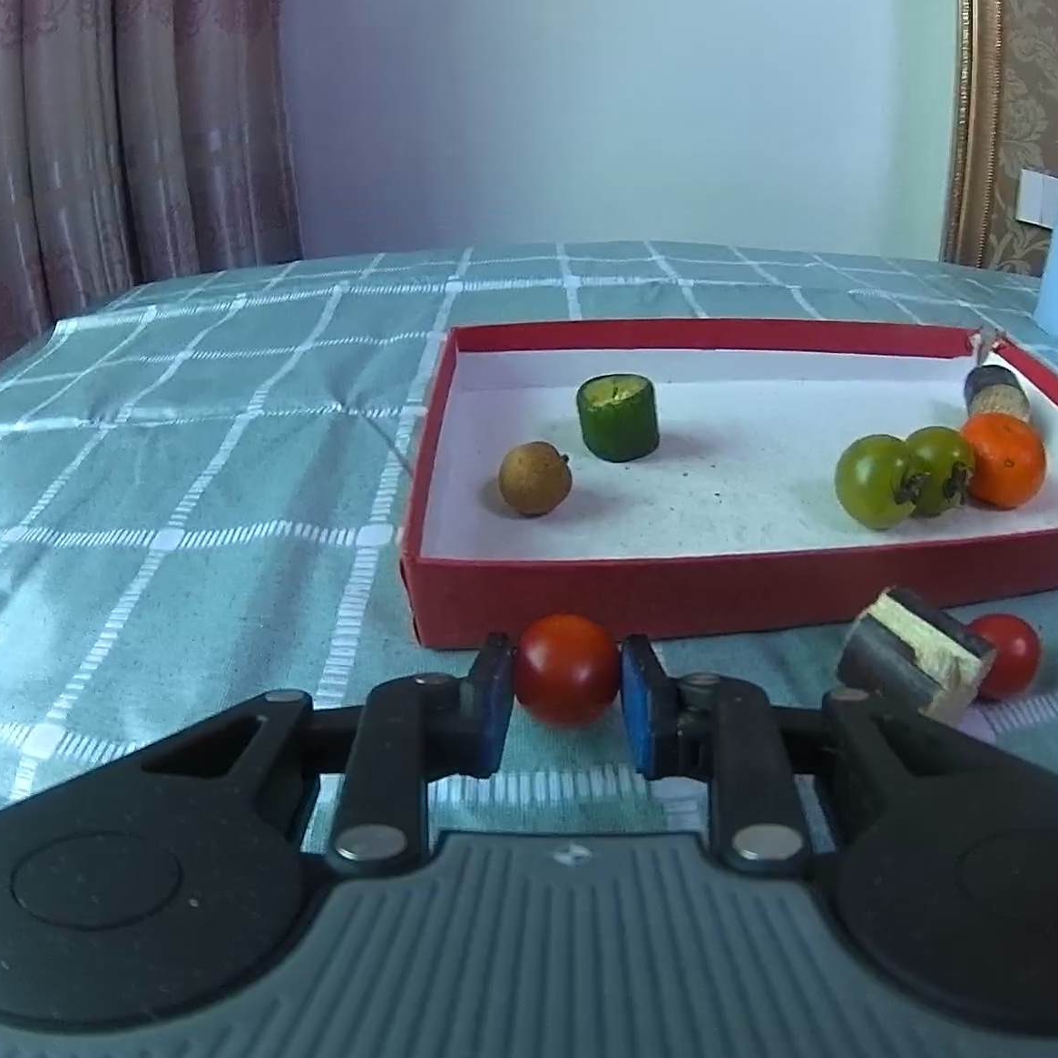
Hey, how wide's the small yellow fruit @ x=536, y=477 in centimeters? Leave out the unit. 2.6
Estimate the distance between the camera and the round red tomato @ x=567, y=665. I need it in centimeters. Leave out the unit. 14.1
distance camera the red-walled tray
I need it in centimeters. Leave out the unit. 24.0
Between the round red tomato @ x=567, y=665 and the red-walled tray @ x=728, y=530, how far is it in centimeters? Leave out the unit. 11.6
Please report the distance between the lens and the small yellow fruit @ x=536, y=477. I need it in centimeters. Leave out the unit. 23.7
